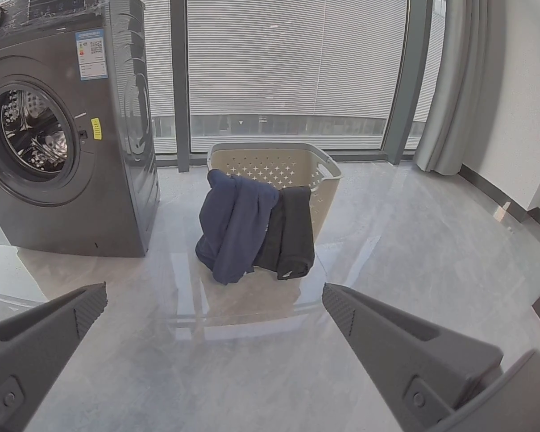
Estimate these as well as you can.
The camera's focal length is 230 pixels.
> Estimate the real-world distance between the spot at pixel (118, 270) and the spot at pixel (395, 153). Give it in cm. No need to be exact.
184cm
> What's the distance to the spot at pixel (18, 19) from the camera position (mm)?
182mm
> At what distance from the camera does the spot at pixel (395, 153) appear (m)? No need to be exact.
1.63m
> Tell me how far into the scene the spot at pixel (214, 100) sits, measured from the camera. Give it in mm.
1176mm
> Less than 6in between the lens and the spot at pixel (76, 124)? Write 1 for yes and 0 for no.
0
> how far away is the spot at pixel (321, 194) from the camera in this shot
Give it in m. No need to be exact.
0.65m
